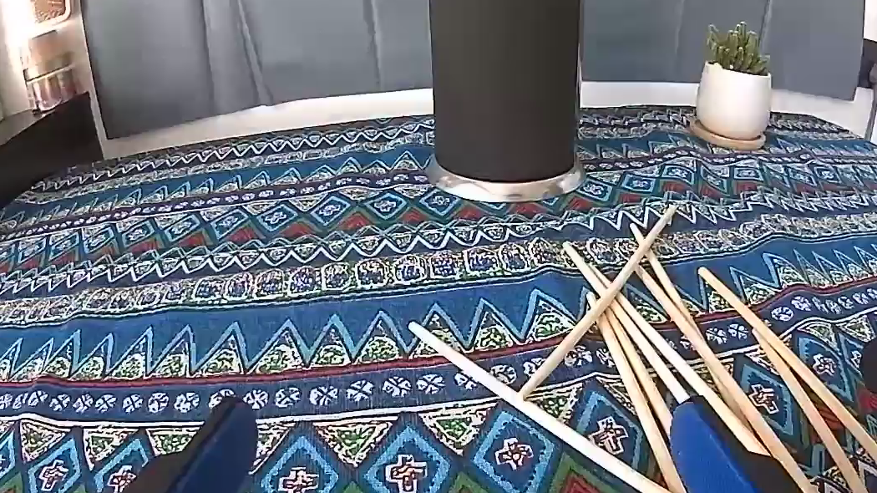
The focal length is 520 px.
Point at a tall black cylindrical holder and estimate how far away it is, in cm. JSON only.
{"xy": [506, 16], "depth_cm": 28.8}
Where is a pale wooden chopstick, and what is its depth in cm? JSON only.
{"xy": [762, 329], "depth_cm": 21.6}
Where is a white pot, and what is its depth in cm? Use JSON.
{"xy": [734, 103], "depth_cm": 42.9}
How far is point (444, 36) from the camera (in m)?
0.31
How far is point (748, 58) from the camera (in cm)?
42.2
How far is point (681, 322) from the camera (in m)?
0.22
